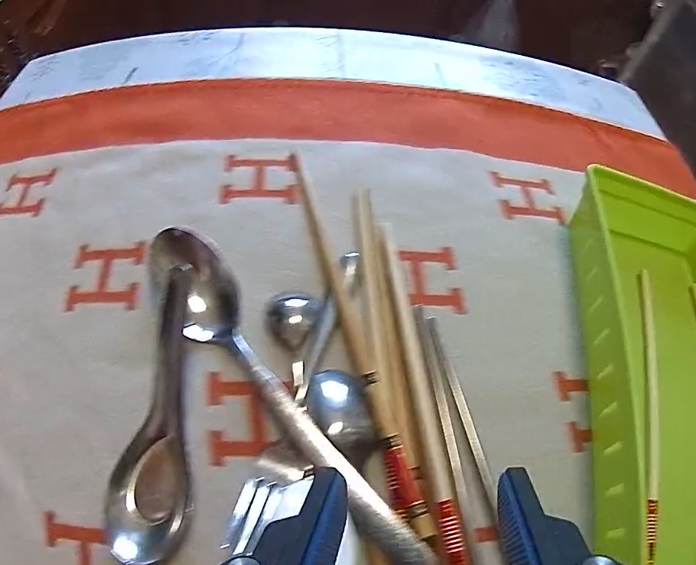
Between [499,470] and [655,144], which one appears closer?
[499,470]

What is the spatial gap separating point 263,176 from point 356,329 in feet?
0.40

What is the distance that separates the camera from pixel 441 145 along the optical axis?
1.039ft

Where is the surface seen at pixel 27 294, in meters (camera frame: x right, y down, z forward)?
(-0.189, -0.001, 0.229)

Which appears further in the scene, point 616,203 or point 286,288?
point 616,203

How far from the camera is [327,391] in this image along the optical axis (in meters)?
0.21

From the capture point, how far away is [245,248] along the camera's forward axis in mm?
254

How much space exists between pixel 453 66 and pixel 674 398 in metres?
0.33

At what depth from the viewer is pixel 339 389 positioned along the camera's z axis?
21.1 cm

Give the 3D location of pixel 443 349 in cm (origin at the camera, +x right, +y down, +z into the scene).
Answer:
(4.8, 3.3, 22.9)

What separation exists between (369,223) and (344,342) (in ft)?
0.25

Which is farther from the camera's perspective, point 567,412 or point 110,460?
point 567,412

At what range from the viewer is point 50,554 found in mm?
158

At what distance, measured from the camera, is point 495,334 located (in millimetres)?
237

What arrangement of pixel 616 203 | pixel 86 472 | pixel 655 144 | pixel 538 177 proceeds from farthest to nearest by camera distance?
pixel 655 144 → pixel 538 177 → pixel 616 203 → pixel 86 472

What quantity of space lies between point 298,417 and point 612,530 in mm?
151

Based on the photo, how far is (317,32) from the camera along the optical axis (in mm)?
406

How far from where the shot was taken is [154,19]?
0.79 m

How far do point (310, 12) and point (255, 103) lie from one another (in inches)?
25.56

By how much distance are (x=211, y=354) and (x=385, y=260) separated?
0.337ft

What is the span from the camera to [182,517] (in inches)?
6.89

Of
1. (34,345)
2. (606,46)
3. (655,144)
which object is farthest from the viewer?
(606,46)

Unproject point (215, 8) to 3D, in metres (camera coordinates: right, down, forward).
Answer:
(-0.281, -0.547, 0.798)
